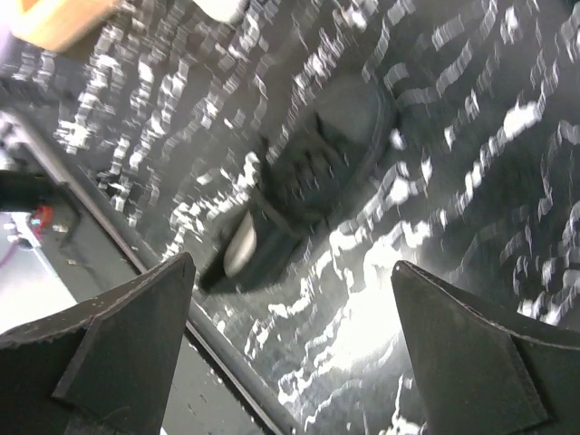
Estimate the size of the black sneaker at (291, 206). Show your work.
True size ~ 22.5 cm
Edge pixels: (238, 291), (370, 82)
Apparent size = sqrt((370 - 238)**2 + (291 - 82)**2) = 247 px
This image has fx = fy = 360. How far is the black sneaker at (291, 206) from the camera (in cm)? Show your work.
Depth = focal length * true size / apparent size = 360 * 22.5 / 247 = 32.8 cm
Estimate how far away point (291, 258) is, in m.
0.38
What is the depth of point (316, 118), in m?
0.32
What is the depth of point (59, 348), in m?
0.07
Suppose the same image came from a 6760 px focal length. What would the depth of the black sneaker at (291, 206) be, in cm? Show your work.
Depth = focal length * true size / apparent size = 6760 * 22.5 / 247 = 615.8 cm
